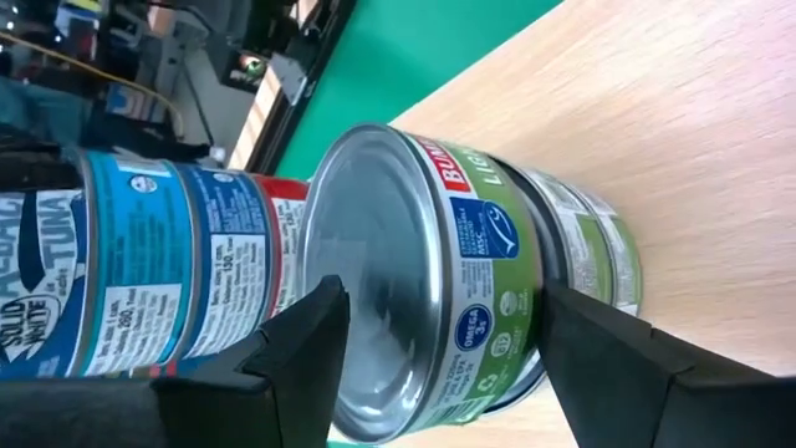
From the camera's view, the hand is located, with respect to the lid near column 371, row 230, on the right.
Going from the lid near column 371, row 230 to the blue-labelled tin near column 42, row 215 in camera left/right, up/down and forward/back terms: 0.09 m left, 0.00 m up and 0.01 m forward.
